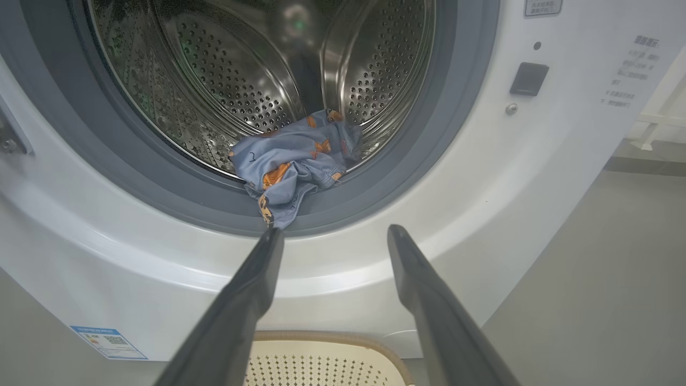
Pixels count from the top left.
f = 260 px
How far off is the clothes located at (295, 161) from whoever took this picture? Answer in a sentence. The z-distance from the camera to the clothes located at (295, 161) is 253mm.
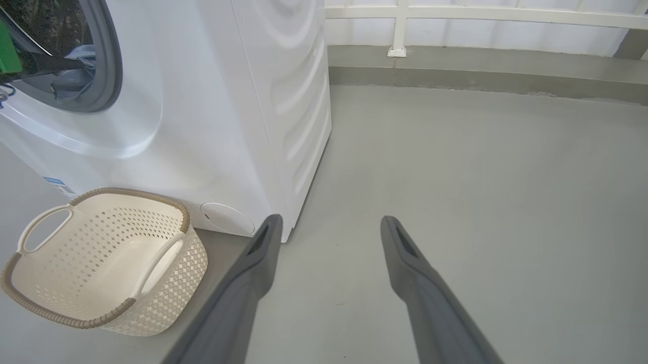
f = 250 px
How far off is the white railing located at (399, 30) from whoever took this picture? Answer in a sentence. The z-distance from the camera to the white railing located at (399, 30) is 827mm.
